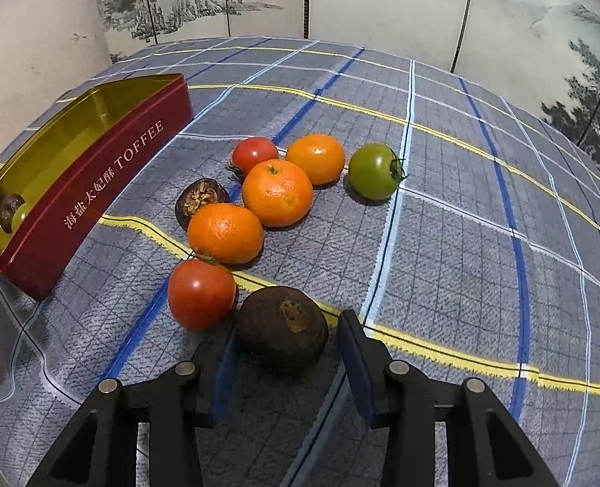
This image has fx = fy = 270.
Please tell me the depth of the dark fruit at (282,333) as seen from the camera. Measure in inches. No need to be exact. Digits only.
4

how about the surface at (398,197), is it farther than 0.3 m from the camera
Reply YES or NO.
NO

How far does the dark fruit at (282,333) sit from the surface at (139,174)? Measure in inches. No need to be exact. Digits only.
7

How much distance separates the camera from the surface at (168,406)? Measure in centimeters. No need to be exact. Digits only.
6

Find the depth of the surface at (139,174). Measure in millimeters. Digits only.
188

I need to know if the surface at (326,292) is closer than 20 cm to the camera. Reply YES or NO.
YES

